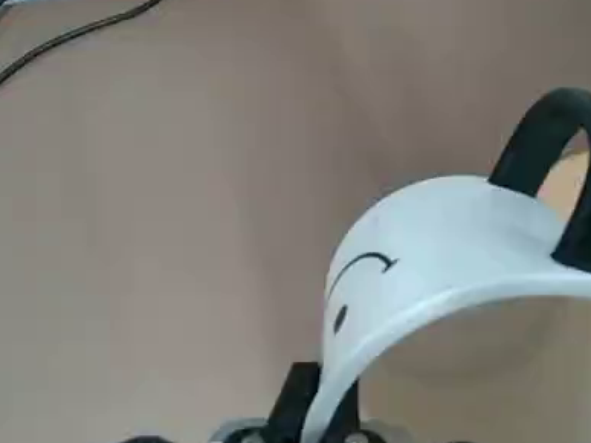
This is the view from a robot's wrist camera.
The distance between the lens and the surface at (16,353) is 40.0 cm.
distance from the surface at (14,156) to the surface at (547,251) is roughly 40.0 cm
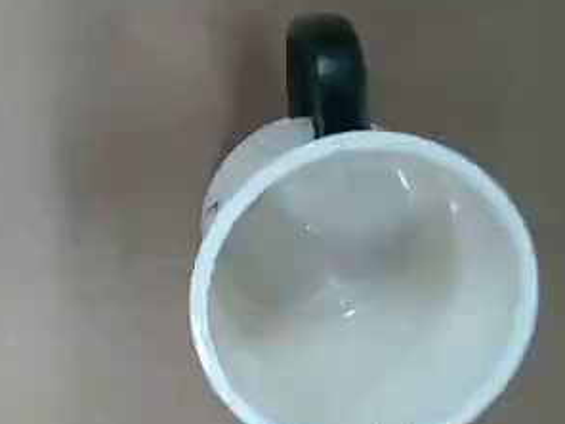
The distance between the lens and the surface at (501,121) is 28.3 cm.
distance from the surface at (214,138) to the surface at (195,363) is roughly 9.0 cm
